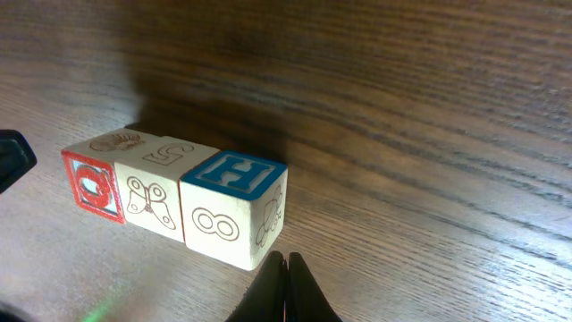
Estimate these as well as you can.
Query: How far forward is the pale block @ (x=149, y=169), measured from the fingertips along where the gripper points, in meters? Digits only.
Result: 0.021
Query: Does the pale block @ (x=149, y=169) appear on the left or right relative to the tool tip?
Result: left
